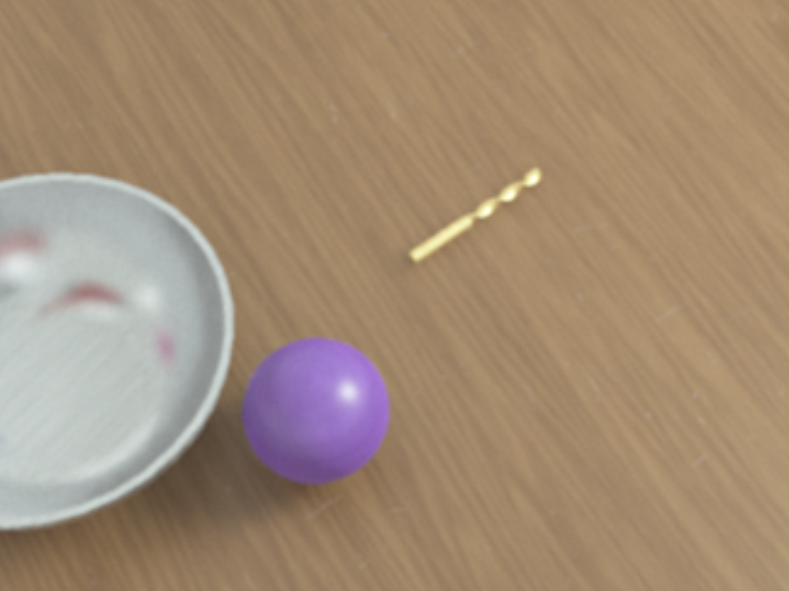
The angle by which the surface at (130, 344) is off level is 5 degrees.
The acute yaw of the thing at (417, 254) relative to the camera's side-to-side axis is 37 degrees.
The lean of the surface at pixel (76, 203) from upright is 20 degrees.
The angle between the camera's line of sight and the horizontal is 61 degrees.
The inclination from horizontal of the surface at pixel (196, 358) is 47 degrees.
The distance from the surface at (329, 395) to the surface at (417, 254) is 10.8 cm.
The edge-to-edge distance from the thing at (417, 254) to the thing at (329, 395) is 6.5 cm.
